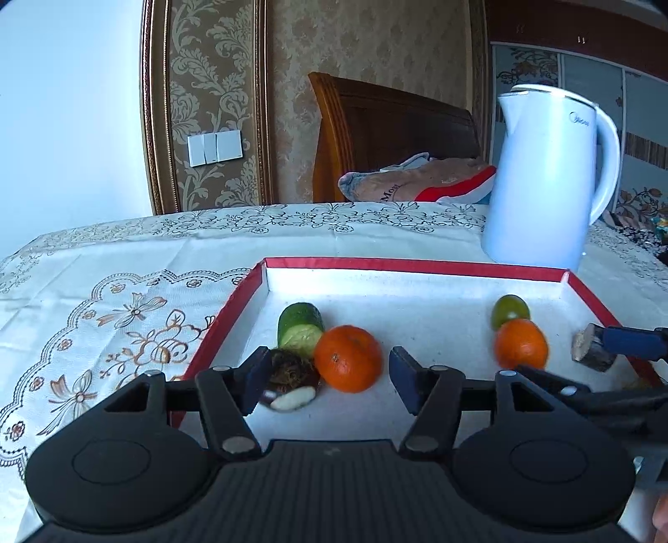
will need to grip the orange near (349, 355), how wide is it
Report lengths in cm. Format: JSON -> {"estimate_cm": 4.2}
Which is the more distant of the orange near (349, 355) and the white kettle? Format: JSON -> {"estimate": "white kettle"}
